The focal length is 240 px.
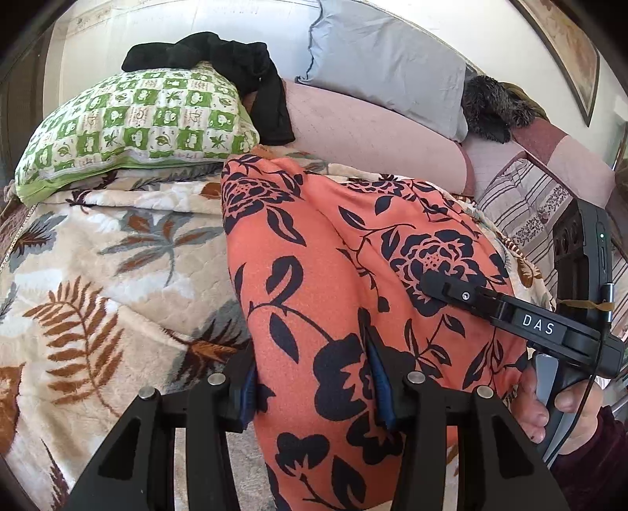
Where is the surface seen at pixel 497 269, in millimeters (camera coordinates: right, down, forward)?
(149, -1, 153)

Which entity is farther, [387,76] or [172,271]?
[387,76]

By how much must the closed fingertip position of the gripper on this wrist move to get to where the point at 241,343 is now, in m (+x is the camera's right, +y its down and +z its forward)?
(-0.066, 0.033, 0.079)

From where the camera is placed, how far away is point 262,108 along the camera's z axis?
1.450 feet

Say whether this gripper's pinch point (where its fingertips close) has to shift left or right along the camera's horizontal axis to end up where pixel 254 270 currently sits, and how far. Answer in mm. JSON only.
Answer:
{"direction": "left", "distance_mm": 27}

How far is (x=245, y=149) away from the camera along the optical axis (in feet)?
1.222

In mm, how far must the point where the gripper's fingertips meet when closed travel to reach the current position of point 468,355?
112

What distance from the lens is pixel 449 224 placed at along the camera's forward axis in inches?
7.22

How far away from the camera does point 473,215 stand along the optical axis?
67.2 cm

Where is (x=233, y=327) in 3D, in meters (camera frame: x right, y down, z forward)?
(-0.076, 0.055, 0.218)

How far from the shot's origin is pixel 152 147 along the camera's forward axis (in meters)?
0.288

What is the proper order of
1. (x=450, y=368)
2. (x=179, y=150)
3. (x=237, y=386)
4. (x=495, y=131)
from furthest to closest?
1. (x=495, y=131)
2. (x=179, y=150)
3. (x=450, y=368)
4. (x=237, y=386)

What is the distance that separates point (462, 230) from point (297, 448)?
19.7cm

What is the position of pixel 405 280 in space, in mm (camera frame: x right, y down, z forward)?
(69, 7, 172)

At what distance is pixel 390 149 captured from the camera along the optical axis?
1.855 feet

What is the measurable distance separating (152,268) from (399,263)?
0.837 ft

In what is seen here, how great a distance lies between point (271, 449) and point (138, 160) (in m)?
0.441

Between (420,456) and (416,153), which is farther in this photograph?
(416,153)

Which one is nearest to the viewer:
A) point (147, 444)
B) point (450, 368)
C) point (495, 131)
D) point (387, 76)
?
point (147, 444)

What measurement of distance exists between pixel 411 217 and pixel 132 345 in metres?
0.277

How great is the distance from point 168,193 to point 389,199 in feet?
0.981

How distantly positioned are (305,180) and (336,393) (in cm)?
20.0

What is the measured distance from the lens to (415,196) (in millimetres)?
206

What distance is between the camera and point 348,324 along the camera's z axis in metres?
0.097

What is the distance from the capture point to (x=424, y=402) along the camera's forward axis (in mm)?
61

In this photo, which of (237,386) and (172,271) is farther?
(172,271)

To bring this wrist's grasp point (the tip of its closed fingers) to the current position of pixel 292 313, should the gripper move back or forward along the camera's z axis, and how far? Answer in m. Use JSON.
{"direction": "back", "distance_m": 0.036}
